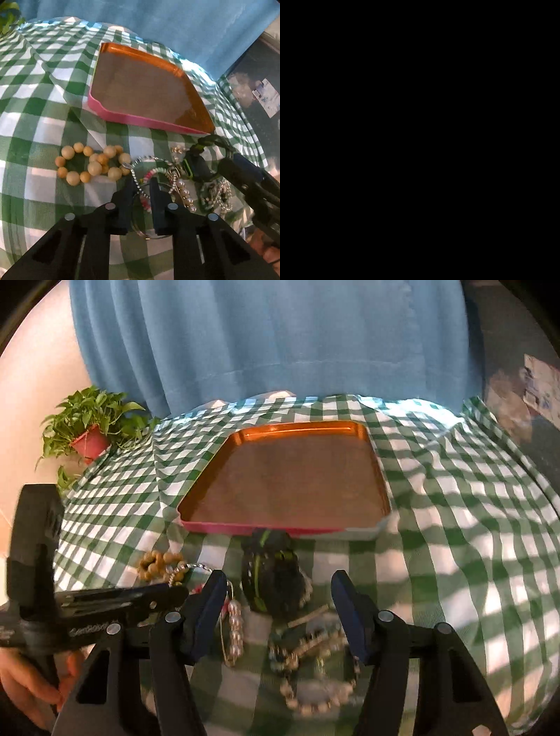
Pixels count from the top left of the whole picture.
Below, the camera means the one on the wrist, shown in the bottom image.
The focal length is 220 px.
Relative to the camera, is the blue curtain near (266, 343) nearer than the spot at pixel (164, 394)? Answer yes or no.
Yes
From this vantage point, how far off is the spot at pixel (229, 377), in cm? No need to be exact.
The spot at pixel (229, 377) sits about 48 cm away.
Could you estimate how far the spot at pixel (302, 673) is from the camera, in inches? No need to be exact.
Somewhere near 5 in.
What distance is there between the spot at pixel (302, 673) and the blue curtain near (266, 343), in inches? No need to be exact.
Somewhere around 25 in.
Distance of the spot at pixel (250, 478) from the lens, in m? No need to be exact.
I'd say 0.30 m.
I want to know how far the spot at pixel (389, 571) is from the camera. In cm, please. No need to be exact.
17 cm from the camera.
